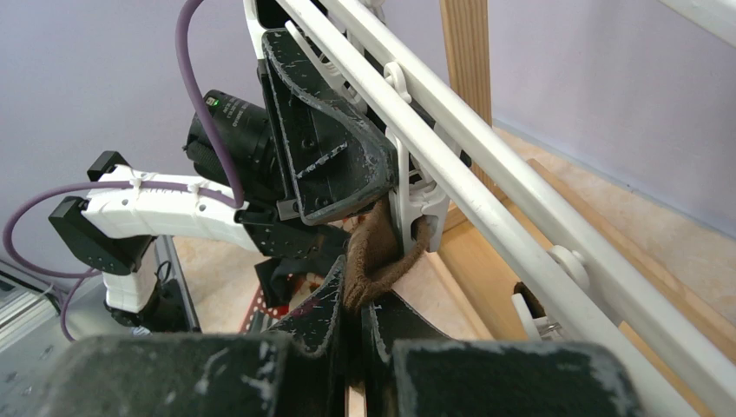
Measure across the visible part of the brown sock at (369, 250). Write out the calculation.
Real size: about 2.1 cm
Opposite edges: (352, 236), (400, 276)
Size in pixels = sqrt((400 - 352)^2 + (276 - 236)^2) = 62 px
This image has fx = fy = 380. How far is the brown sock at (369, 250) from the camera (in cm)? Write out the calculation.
Depth = focal length * real size / size in pixels = 380 * 2.1 / 62 = 12.9 cm
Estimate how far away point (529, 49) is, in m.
0.616
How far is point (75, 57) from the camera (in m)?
0.681
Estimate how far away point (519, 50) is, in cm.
63.7
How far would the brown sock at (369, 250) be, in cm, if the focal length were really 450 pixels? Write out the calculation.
Depth = focal length * real size / size in pixels = 450 * 2.1 / 62 = 15.2 cm
